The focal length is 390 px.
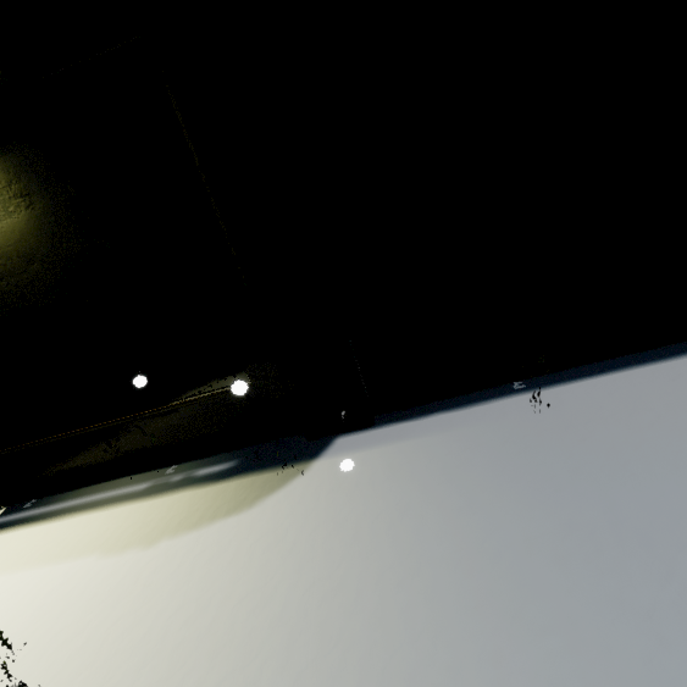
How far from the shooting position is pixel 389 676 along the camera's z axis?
252cm

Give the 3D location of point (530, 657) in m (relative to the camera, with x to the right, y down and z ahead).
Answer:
(1.17, 1.97, 2.40)

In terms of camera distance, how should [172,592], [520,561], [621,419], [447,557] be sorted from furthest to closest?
[621,419], [172,592], [447,557], [520,561]

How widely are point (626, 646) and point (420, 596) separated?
4.21 ft

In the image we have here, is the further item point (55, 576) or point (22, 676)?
point (55, 576)

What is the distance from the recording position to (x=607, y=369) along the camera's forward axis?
16.3 ft

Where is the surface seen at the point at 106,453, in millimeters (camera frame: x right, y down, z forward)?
(-3625, 1704, 5805)

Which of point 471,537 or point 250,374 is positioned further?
point 250,374

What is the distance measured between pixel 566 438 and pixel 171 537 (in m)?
4.47

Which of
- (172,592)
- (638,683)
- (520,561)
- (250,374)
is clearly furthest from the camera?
(250,374)

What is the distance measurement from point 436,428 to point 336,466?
1.32m

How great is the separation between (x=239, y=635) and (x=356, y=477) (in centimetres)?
187

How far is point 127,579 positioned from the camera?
3.95 meters

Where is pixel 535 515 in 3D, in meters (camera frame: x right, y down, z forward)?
(1.63, 1.48, 3.32)

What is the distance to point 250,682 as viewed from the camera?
2.70m

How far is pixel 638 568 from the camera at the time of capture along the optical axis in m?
2.72

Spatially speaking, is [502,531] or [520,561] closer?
[520,561]

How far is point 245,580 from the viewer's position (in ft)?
11.6

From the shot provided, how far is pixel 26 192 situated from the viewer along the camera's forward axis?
4504 mm

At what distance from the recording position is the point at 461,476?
3.97 meters

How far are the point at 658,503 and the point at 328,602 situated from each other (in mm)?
2753

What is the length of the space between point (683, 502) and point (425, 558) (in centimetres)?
206

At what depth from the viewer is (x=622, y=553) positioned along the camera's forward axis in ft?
9.33
